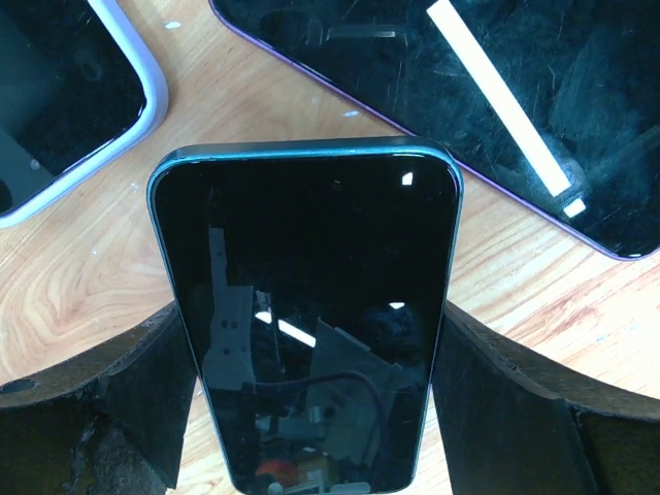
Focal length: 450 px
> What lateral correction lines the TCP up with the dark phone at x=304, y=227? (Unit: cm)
left: 0.2 centimeters
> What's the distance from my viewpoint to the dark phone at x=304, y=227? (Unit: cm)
10.5 centimeters
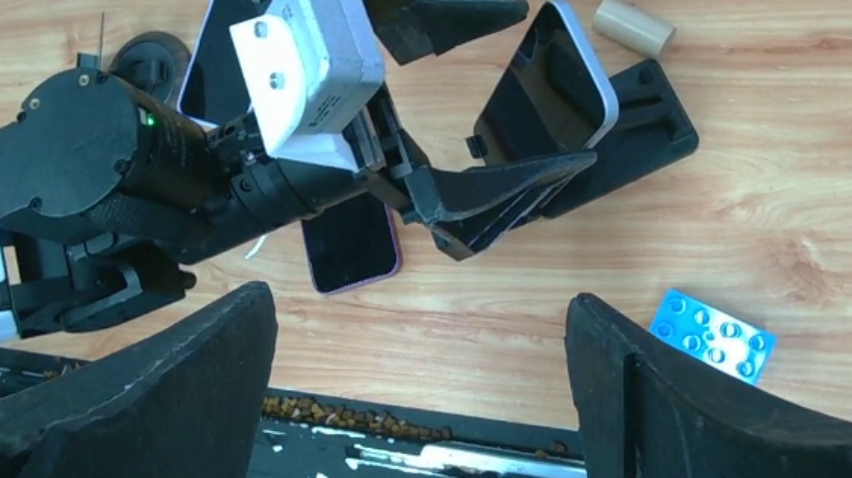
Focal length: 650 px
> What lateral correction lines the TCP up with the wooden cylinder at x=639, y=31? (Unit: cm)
right: 13.3 centimeters
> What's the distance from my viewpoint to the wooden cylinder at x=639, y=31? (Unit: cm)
42.1 centimeters
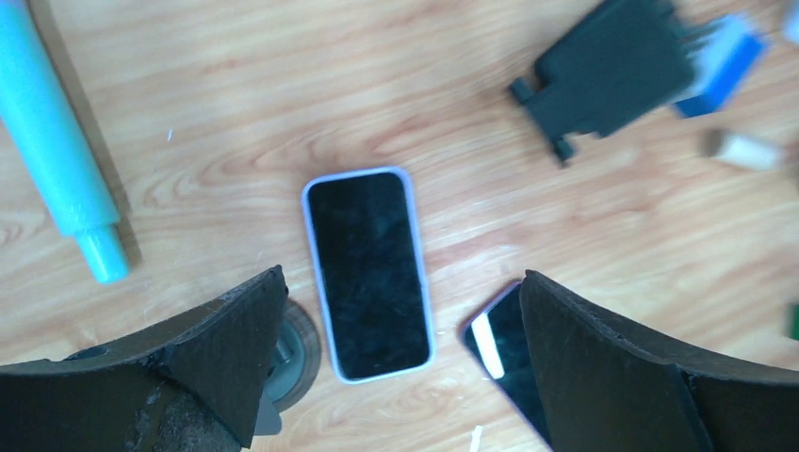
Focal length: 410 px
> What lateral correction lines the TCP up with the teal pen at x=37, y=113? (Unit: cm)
left: 21.4 centimeters
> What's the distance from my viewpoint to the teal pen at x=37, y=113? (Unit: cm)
23.4 centimeters
